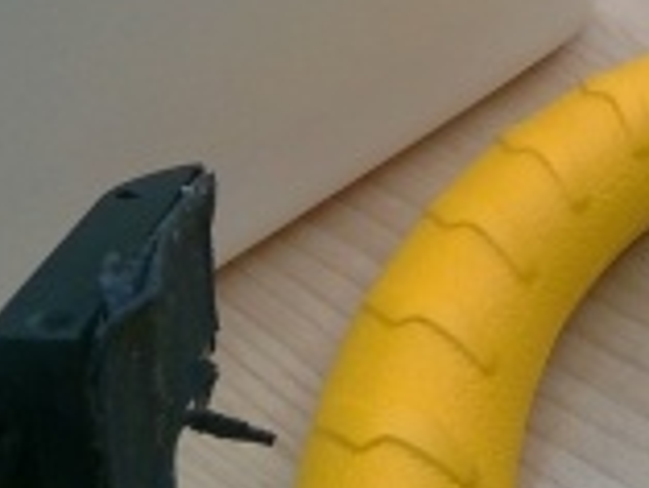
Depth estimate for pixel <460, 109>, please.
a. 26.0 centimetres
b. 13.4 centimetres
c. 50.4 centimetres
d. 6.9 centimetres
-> a. 26.0 centimetres
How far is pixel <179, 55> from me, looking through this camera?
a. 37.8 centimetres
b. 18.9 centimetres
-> b. 18.9 centimetres
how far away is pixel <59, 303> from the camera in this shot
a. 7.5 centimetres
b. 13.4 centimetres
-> a. 7.5 centimetres
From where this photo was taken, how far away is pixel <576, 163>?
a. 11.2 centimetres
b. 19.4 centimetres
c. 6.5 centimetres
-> b. 19.4 centimetres
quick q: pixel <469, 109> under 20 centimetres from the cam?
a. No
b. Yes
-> a. No
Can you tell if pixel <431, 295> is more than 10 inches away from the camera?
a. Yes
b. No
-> b. No
